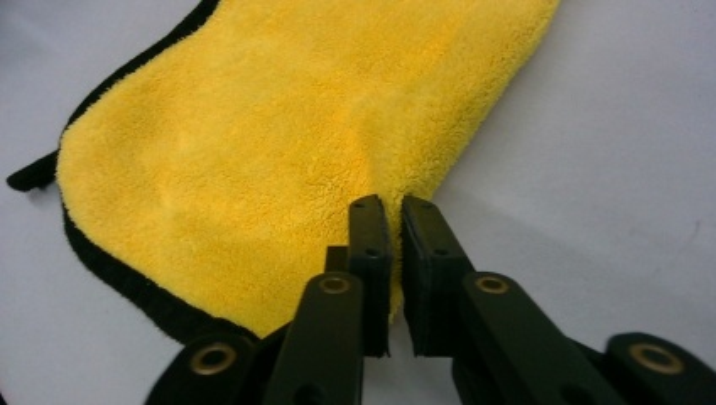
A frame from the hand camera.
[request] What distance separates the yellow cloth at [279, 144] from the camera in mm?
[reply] About 123 mm.
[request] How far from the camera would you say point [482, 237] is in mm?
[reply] Point [482, 237] sits about 121 mm away.
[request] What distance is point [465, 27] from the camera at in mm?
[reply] Point [465, 27] sits about 126 mm away.
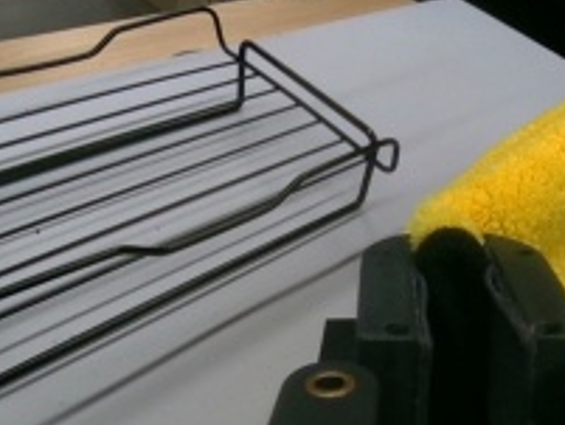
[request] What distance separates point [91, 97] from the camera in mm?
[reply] About 376 mm.
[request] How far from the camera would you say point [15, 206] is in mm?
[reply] Point [15, 206] sits about 303 mm away.
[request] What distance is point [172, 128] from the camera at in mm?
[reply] Point [172, 128] sits about 359 mm away.
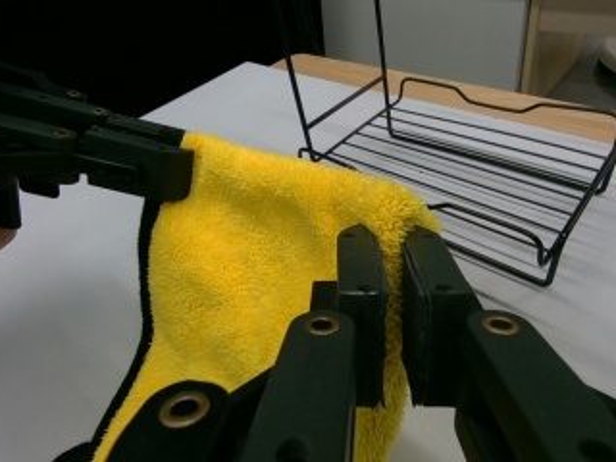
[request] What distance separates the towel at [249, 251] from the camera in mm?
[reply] About 163 mm.
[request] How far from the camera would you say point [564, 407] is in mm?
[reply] Point [564, 407] sits about 48 mm away.
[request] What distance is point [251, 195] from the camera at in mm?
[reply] Point [251, 195] sits about 159 mm away.
